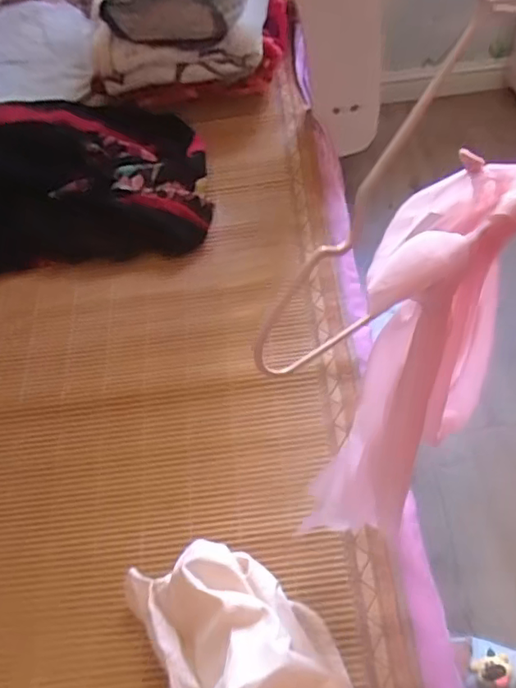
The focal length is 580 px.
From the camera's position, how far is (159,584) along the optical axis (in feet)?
1.967

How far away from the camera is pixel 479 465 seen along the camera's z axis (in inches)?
45.75

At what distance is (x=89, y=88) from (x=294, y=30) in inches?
16.30

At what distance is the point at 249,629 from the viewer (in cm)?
55.4

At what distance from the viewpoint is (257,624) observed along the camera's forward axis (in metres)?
0.557

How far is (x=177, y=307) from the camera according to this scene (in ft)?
2.992

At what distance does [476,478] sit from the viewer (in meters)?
1.147

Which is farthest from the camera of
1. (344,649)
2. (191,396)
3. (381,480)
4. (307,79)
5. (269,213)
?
(307,79)

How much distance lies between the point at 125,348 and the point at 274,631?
48.1 centimetres

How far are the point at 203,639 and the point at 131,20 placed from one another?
971mm

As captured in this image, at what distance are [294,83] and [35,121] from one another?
487 millimetres

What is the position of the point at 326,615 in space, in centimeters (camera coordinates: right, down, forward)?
(7.8, 30.8, 60.6)

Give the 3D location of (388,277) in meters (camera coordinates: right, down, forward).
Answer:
(0.070, -0.032, 0.310)

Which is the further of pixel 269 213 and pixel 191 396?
pixel 269 213

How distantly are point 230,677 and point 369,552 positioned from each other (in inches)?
8.61

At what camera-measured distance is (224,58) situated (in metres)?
1.075

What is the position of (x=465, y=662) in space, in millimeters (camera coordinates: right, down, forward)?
(351, 540, 890)

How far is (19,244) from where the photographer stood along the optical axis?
1017 mm

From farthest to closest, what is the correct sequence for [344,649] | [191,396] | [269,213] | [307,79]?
[307,79] → [269,213] → [191,396] → [344,649]

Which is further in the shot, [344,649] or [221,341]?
[221,341]

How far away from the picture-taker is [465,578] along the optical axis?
101.0cm

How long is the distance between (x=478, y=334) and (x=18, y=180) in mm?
863
